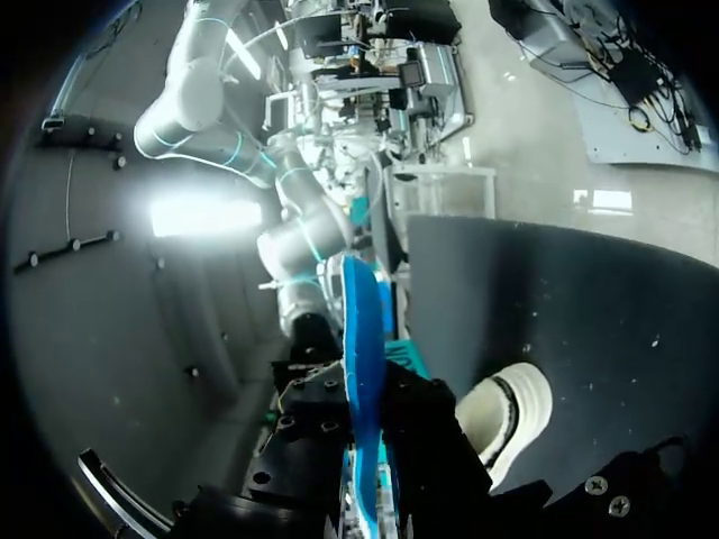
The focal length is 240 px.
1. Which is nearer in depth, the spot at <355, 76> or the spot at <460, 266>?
the spot at <460, 266>
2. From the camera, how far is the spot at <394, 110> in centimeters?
246 centimeters
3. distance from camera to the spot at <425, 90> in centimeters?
132 centimeters
